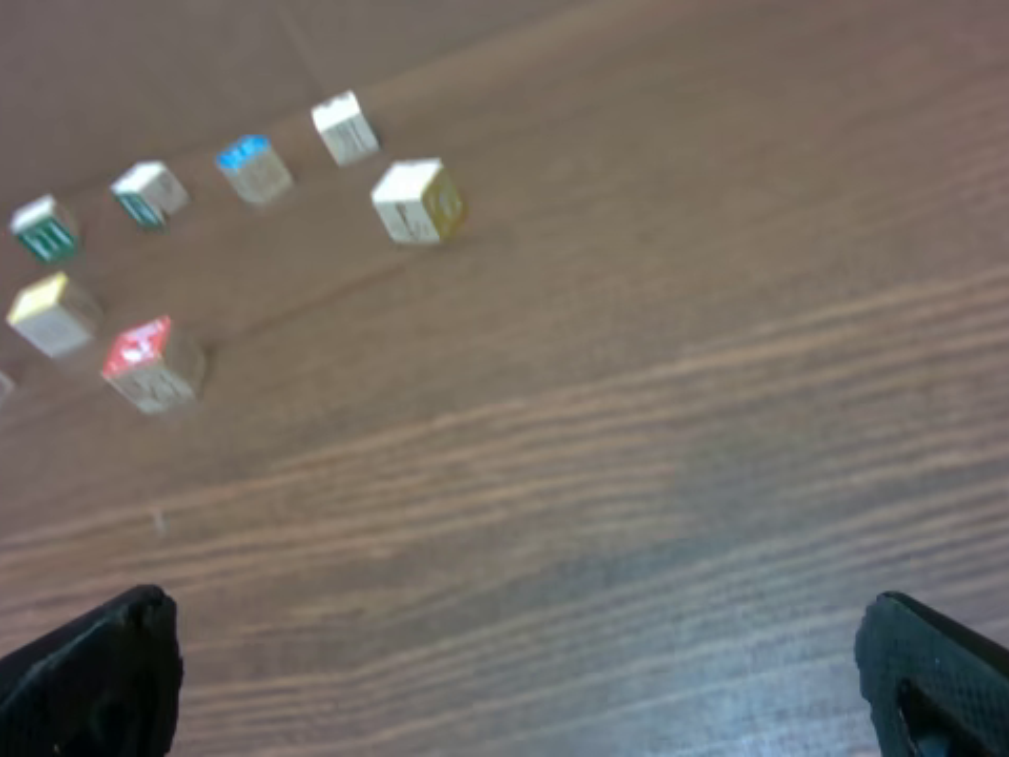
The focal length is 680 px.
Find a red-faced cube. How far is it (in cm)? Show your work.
Position in the image: (154, 360)
Edges: (122, 333), (189, 400)
Size in the image = sqrt((189 - 122)**2 + (400 - 333)**2) = 95 px
Real size ~ 4.5 cm
Depth = focal length * real size / size in the image = 680 * 4.5 / 95 = 32.2 cm
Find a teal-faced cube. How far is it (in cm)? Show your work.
Position in the image: (43, 228)
Edges: (25, 207), (71, 253)
Size in the image = sqrt((71 - 25)**2 + (253 - 207)**2) = 65 px
Real size ~ 4.4 cm
Depth = focal length * real size / size in the image = 680 * 4.4 / 65 = 46.0 cm
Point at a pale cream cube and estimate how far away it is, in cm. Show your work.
Position in the image: (345, 133)
Edges: (330, 102), (358, 158)
Size in the image = sqrt((358 - 330)**2 + (158 - 102)**2) = 63 px
Real size ~ 3.9 cm
Depth = focal length * real size / size in the image = 680 * 3.9 / 63 = 42.1 cm
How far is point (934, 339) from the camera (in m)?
0.218
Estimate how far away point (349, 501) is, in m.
0.253
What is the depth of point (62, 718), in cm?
6.9
